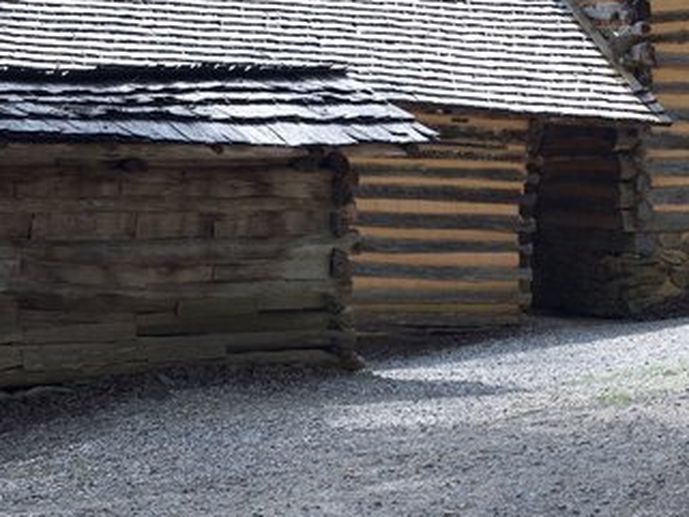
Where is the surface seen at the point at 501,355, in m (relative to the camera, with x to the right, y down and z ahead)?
(1.50, 0.92, 16.82)

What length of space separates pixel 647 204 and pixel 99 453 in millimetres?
10503

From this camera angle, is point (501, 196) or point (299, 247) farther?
point (501, 196)

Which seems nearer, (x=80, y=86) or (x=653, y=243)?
(x=80, y=86)

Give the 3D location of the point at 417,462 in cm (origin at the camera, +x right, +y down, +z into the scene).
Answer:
(43, 119, 1037)

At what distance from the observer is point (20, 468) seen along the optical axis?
11.2 metres

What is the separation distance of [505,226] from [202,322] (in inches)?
254

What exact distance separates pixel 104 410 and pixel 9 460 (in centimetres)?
130

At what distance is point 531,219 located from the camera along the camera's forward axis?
19858mm

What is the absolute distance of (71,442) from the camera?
11895 millimetres

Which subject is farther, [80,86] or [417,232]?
[417,232]

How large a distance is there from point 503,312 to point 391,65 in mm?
3008

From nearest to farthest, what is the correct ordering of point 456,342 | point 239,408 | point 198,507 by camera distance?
point 198,507, point 239,408, point 456,342

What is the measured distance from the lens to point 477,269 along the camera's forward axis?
63.8 feet

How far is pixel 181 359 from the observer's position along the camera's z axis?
13.8 meters

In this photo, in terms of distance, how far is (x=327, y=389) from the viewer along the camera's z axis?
13607 mm

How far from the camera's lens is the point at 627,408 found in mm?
11914

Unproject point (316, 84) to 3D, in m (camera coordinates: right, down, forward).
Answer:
(-0.23, -1.43, 14.53)

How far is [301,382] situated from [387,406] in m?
1.33

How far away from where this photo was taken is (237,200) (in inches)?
545

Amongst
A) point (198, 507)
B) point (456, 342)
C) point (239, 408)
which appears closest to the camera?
point (198, 507)

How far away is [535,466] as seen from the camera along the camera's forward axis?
992cm

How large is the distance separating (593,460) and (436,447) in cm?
125
